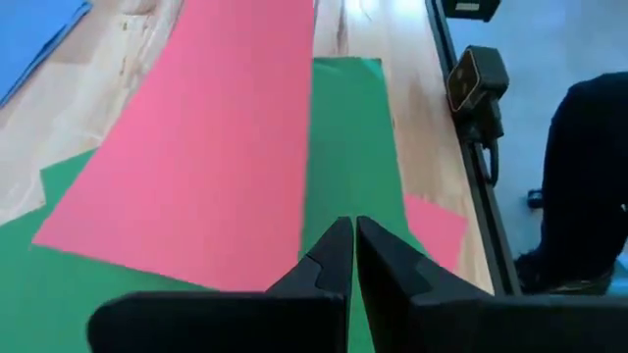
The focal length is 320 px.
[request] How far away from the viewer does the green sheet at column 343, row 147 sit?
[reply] 27.8 cm.
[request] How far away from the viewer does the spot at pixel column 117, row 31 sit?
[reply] 34.6 cm.
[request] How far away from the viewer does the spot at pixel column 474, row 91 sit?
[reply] 26.4 cm.
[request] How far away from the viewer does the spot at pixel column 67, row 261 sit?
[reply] 22.0 cm.
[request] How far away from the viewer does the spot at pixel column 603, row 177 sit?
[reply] 51.6 cm.
